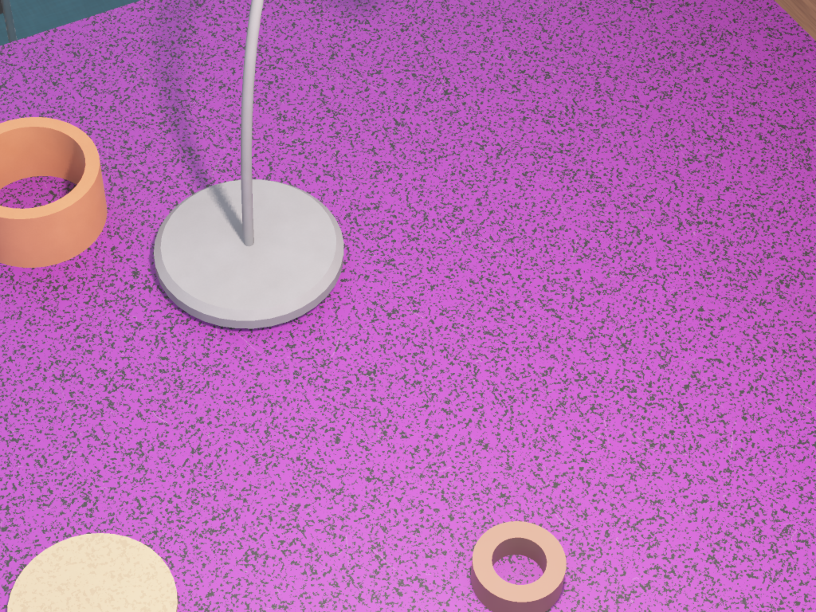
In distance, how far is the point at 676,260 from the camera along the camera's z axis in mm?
1203

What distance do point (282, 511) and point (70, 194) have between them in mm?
263

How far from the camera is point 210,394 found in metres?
1.121

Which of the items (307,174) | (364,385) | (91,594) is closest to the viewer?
(91,594)

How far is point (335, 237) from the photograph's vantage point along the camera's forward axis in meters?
1.184

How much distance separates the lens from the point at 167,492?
1073 millimetres

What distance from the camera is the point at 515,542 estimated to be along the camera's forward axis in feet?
3.411

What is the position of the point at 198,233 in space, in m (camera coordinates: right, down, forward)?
(-0.140, -0.048, 1.183)

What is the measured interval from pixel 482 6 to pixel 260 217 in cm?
28.9

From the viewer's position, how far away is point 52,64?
4.304 feet

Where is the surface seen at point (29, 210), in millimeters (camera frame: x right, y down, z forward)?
(-246, -62, 1152)

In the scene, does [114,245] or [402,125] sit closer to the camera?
[114,245]

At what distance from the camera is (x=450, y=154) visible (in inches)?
49.68

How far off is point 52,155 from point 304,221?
0.183 meters

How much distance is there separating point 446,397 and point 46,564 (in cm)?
26.9

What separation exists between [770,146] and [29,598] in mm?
612

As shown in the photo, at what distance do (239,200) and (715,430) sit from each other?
0.355 metres

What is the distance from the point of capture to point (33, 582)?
3.365ft

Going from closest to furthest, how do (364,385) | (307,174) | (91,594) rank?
(91,594) → (364,385) → (307,174)

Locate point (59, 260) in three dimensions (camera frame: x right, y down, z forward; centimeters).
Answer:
(-23.3, -3.0, 118.6)

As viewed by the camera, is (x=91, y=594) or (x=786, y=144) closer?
(x=91, y=594)

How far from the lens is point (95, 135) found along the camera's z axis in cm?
126.5

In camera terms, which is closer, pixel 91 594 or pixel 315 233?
pixel 91 594
